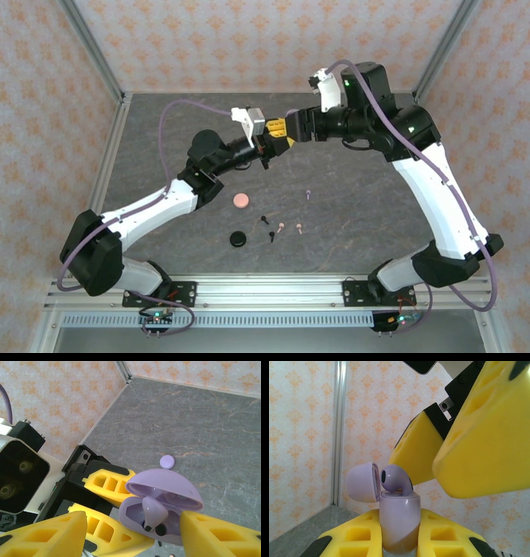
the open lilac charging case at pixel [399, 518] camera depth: 2.7 in
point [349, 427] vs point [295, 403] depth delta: 7.6 in
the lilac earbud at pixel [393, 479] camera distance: 3.0 in
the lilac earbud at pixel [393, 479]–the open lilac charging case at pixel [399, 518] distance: 0.7 in
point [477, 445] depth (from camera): 1.9 in
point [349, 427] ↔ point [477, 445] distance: 29.6 in
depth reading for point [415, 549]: 2.8 in
